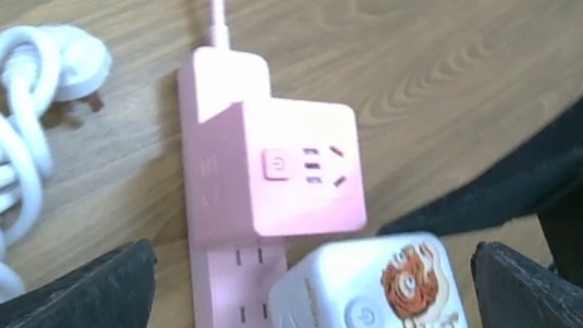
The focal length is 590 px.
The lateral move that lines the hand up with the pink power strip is 2.1 centimetres left.
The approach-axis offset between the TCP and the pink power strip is 7.7 centimetres.
